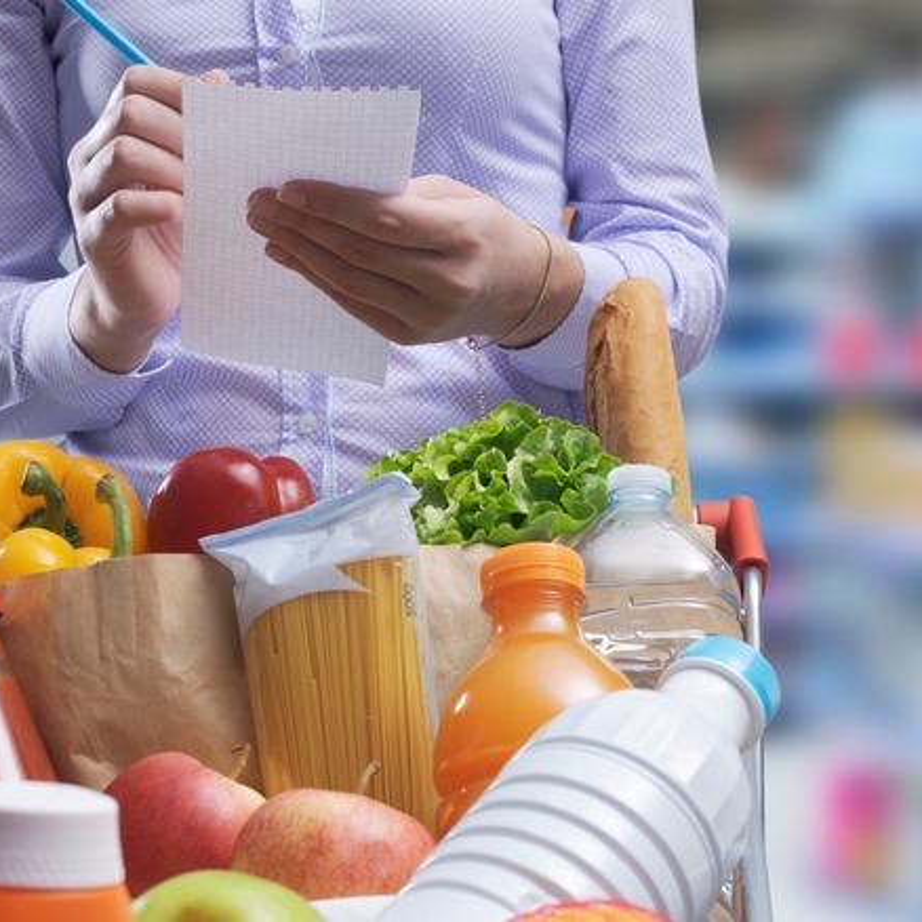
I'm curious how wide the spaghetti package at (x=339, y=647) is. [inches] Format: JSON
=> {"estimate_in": 4}
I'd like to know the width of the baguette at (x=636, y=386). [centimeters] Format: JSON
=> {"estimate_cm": 6}
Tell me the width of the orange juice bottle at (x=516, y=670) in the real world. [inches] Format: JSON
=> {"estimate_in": 3}
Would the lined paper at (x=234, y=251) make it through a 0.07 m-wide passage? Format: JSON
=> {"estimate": false}
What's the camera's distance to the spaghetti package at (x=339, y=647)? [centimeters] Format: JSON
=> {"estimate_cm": 161}
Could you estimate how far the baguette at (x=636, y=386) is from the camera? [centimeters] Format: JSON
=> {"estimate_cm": 179}
